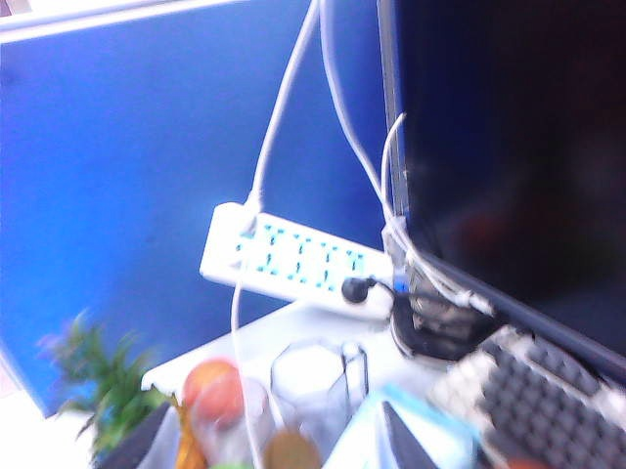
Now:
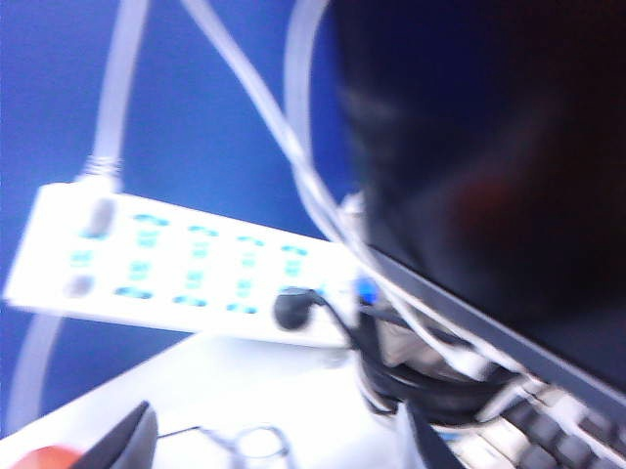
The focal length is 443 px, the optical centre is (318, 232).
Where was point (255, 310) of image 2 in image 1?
[333, 288]
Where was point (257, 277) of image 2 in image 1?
[334, 269]
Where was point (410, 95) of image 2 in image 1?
[445, 183]
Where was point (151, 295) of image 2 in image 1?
[275, 273]
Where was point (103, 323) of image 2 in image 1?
[228, 293]
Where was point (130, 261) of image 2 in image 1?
[265, 252]
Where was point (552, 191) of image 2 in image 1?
[496, 225]
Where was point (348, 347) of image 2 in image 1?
[387, 319]
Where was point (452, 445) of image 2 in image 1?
[453, 365]
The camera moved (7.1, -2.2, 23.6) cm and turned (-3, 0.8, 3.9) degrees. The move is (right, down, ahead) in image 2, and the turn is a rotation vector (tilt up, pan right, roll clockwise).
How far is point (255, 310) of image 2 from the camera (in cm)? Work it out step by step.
Match in image 1: (333, 288)
Lens distortion: small
With the camera's turn undone = (333, 288) rotated by (3, -0.8, -3.9) degrees = (330, 264)
Shift in x = 330 − 255 = 75 px
Pixels from centre = 330 − 318 = 12 px
Depth = (focal length × move right − pixels from centre × move ahead) / shift = (443 × 7.1 − 12 × 23.6) / 75 = (3145.3 − 283.2) / 75 = 2862.1 / 75 = 38.2 cm
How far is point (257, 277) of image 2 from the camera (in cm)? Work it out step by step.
Match in image 1: (334, 269)
Lens distortion: small
With the camera's turn undone = (334, 269) rotated by (3, -0.8, -3.9) degrees = (329, 245)
Shift in x = 329 − 257 = 72 px
Pixels from centre = 329 − 318 = 11 px
Depth = (focal length × move right − pixels from centre × move ahead) / shift = (443 × 7.1 − 11 × 23.6) / 72 = (3145.3 − 259.6) / 72 = 2885.7 / 72 = 40.1 cm
